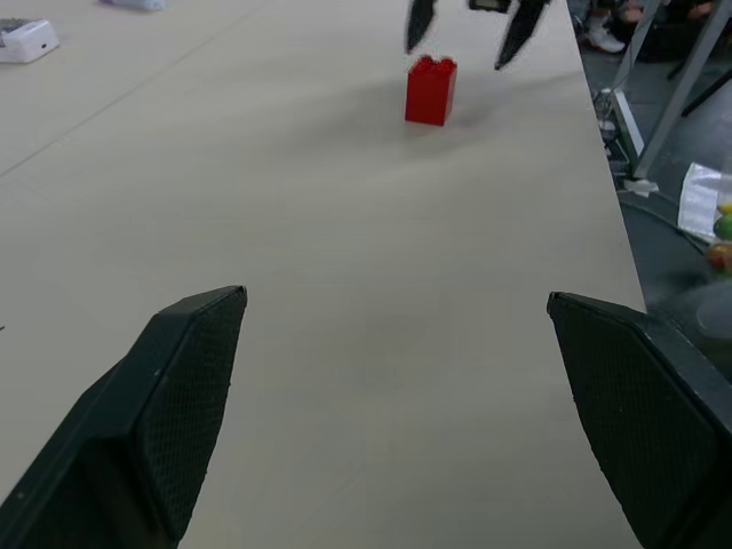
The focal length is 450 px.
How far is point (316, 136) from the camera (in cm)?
33.4
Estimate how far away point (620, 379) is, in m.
0.074
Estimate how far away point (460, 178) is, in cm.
28.6
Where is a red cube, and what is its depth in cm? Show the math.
Location: (430, 86)
Edges: (427, 122), (434, 60)
Apparent span = sqrt((434 - 427)^2 + (122 - 60)^2) = 62 px
Actual span ≈ 4.4 cm
Depth = focal length * actual span / apparent span = 450 * 4.4 / 62 = 31.9 cm
